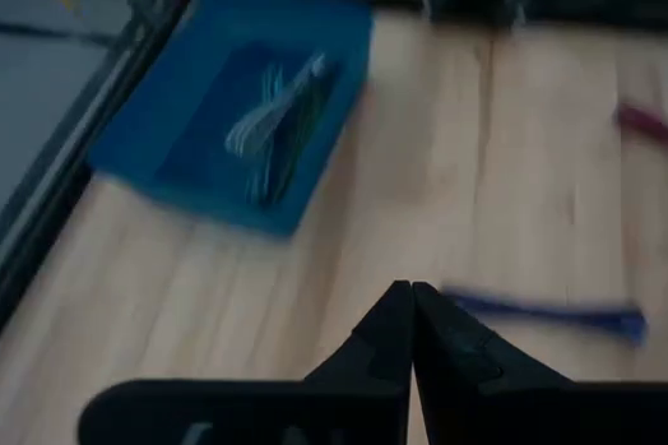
- Please report the left/right offset of the blue bin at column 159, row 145 from the gripper. Answer in cm. A rough figure will do.
= left 24
- Distance the end effector must still advance to come level with the blue bin (cm)? A rough figure will do. Number only.
= 33
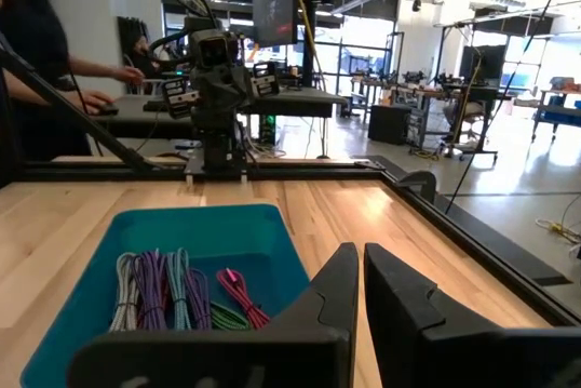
- Please report the left/right offset of the blue bin at column 232, row 237 from the gripper. Answer in cm. A rough figure will do.
= left 15
- Distance the end effector must still advance to come level with the blue bin at column 232, row 237 (cm)? A rough figure will do. Number only.
= 34
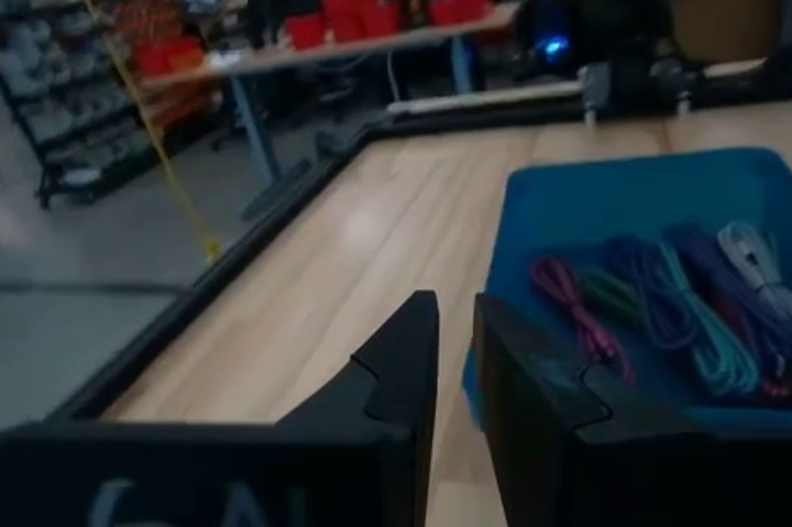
- Please report the left/right offset of the blue bin at column 574, row 204 from the gripper. Answer in cm. A rough figure will do.
= right 11
- Distance the end effector must still advance to come level with the blue bin at column 574, row 204 (cm)? A rough figure will do. Number only.
= 30
